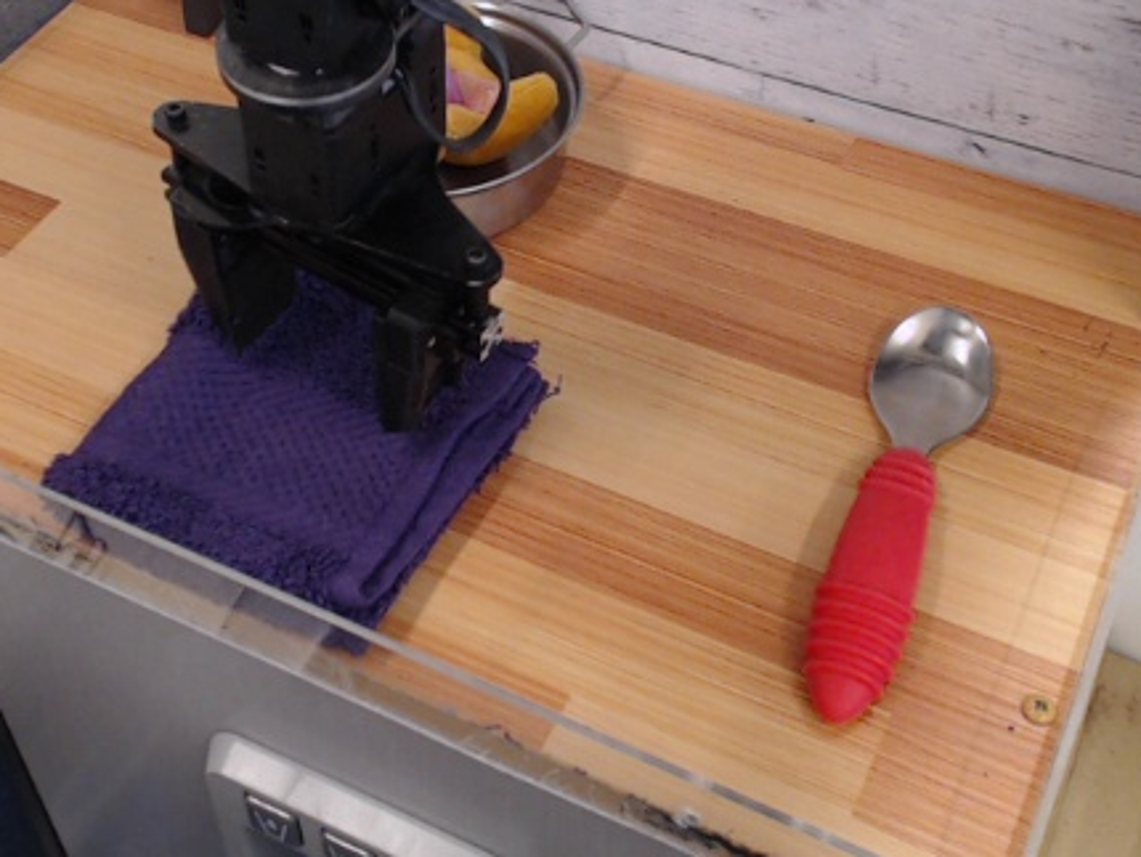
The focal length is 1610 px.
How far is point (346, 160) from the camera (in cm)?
36.9
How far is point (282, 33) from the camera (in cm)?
34.5
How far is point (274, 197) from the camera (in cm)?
38.6
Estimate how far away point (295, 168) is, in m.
0.373
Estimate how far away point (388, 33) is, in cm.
36.1
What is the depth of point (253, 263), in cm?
43.1
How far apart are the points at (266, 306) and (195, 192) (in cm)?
4.7
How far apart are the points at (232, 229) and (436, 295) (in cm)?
6.4
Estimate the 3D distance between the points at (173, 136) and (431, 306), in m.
0.081
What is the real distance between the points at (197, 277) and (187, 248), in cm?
1.0
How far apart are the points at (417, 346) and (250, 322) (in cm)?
7.4
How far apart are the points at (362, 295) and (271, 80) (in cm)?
7.3
